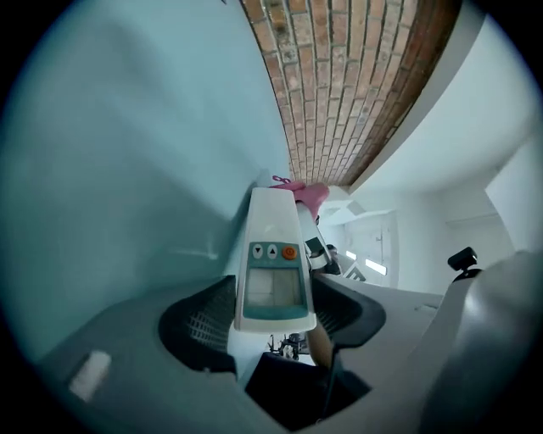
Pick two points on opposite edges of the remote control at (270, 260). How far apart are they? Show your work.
Physical span ≈ 5.0 cm
Endpoints: (241, 260), (306, 260)
Apparent span = 306 - 241 = 65 px
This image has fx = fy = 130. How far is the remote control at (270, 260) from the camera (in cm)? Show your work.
Depth = focal length · physical span / apparent span = 130 · 5.0 / 65 = 10.0 cm
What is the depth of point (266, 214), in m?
0.114
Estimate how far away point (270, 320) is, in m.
0.069
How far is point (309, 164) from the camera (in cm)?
100.4
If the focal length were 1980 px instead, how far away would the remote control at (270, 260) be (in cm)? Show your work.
Depth = focal length · physical span / apparent span = 1980 · 5.0 / 65 = 152.3 cm
